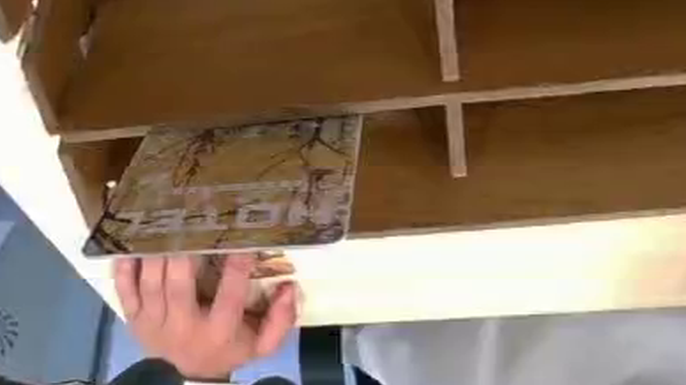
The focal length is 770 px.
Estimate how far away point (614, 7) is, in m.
0.18
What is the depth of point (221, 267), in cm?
51.4
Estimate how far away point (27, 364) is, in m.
1.23
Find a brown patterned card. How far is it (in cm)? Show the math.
Location: (225, 188)
Edge pixels: (111, 196), (355, 179)
Apparent size = √((355 − 111)² + (196 − 179)²) = 245 px
True size ≈ 5.5 cm
Distance = focal length × true size / apparent size = 770 × 5.5 / 245 = 17.3 cm
